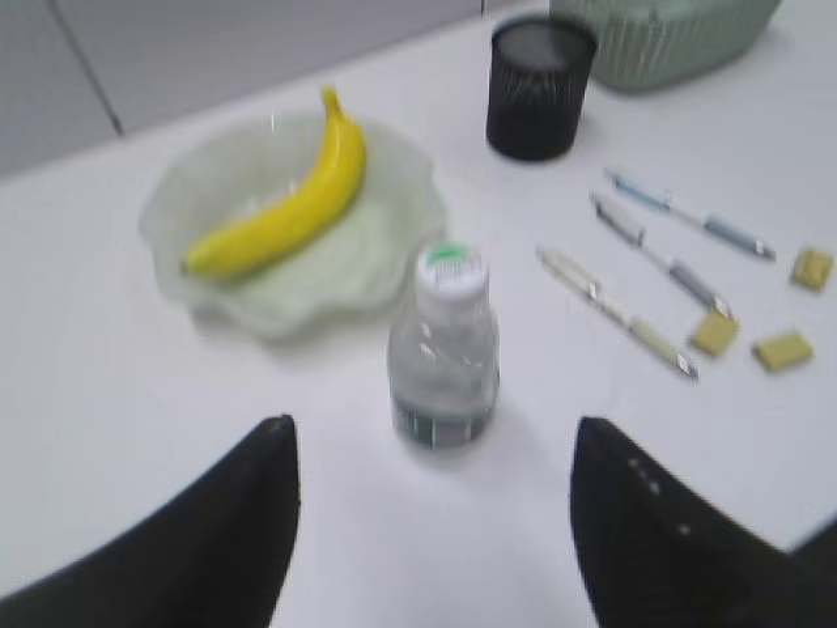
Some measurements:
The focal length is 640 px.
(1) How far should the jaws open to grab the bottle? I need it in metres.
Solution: 0.054 metres
